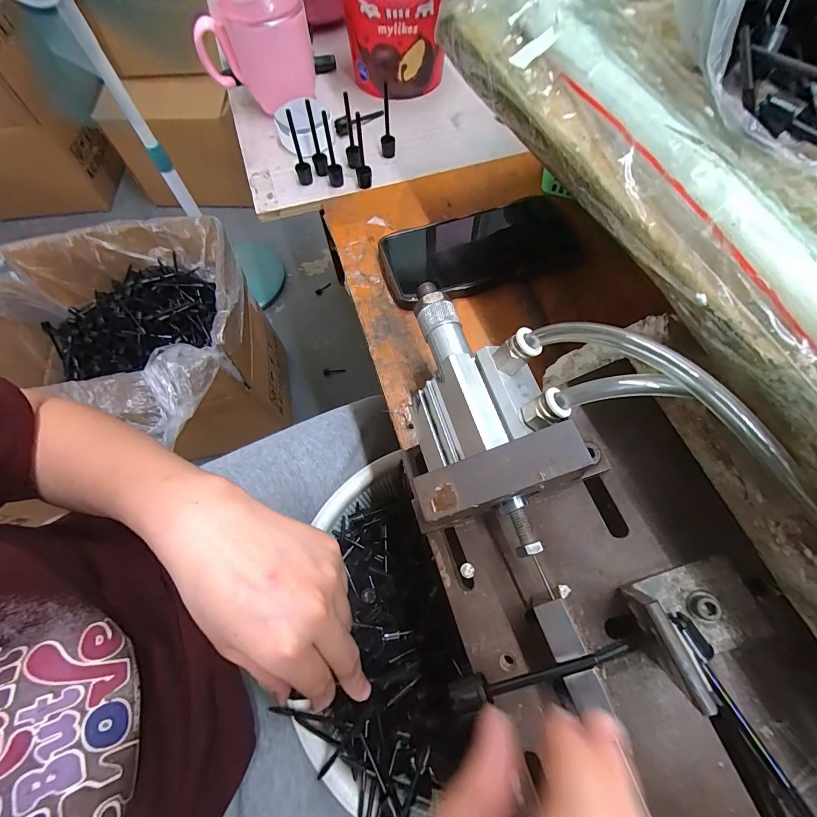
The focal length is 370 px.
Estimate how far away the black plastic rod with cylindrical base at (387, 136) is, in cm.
36.8
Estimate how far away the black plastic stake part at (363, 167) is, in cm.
34.7
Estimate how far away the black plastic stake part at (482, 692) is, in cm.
15.6
